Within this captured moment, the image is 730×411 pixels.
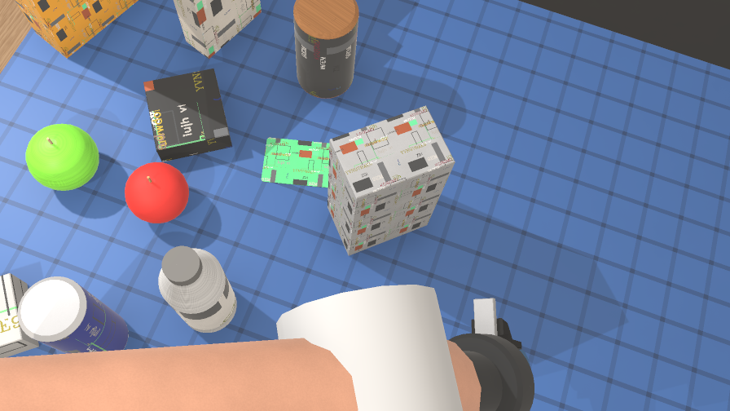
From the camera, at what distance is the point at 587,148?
0.763 meters

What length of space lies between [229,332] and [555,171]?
15.65 inches

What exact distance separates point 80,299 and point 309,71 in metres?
0.334

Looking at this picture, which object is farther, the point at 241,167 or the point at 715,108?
the point at 715,108

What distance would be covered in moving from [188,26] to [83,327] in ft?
1.188

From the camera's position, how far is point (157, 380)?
29.3 cm

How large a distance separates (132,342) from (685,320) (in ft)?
1.860

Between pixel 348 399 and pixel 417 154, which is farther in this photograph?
pixel 417 154

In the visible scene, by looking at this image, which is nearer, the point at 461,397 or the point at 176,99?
the point at 461,397

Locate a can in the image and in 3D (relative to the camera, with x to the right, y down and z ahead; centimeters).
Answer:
(325, 45), at (-4.0, -16.1, 66.5)

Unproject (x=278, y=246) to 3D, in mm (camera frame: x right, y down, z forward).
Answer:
(-91, 43, 696)

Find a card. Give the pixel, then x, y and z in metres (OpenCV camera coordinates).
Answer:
[296,162], at (-0.076, -0.047, 0.732)

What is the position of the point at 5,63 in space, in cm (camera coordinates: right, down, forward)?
(-79.0, -31.2, 145.5)

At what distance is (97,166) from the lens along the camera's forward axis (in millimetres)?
692

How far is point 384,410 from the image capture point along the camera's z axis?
1.076 ft

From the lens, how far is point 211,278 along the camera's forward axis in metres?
0.560

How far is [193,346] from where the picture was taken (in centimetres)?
32.2

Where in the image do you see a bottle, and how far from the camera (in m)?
(197, 289), 0.550 m

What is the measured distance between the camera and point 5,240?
0.680m

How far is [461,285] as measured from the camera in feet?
2.277
